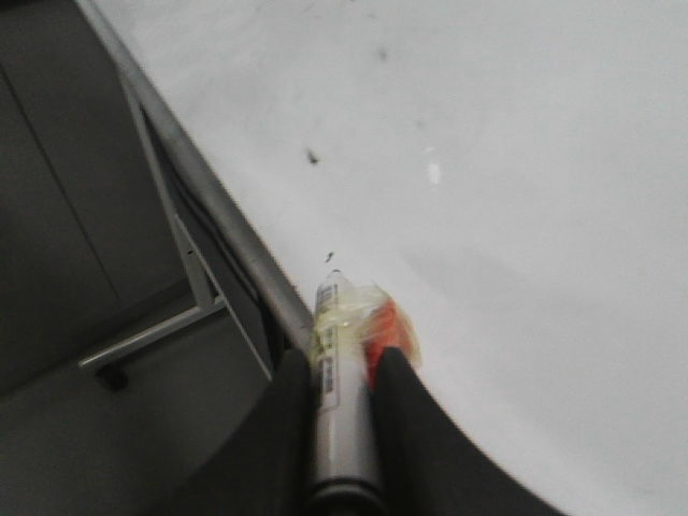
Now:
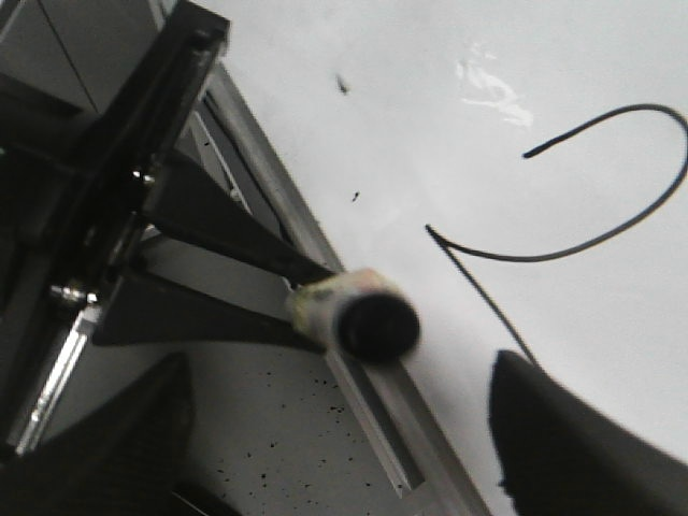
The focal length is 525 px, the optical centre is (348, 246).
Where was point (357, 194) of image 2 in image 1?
[331, 253]
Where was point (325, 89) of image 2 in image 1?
[297, 162]
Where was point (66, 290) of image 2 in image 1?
moved
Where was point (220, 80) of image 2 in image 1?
[198, 167]
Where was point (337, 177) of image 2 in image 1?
[311, 242]
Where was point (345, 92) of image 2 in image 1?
[315, 163]
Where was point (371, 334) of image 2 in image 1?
moved
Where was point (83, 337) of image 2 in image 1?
moved
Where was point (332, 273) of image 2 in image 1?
moved
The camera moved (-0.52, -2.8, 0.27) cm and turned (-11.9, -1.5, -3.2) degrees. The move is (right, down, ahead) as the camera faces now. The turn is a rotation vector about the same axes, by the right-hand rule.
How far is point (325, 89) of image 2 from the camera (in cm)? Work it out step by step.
Same point in image 1: (297, 162)
Lens distortion: small
With the camera's turn undone = (297, 162) rotated by (11.9, 1.5, 3.2) degrees = (317, 42)
Disparity in y = 42 − 89 = -47 px
Pixels from centre = 42 − 246 = -204 px
Depth = (focal length × move down − pixels from centre × move ahead) ÷ disparity = (525 × (-2.8) − (-204) × 0.27) ÷ (-47) = (-1470 − (-55.08)) ÷ (-47) = -1414.92 ÷ (-47) = 30.1 cm
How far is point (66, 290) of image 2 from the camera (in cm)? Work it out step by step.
Same point in image 1: it moved, so can't triangulate
Depth ≈ 14.6 cm
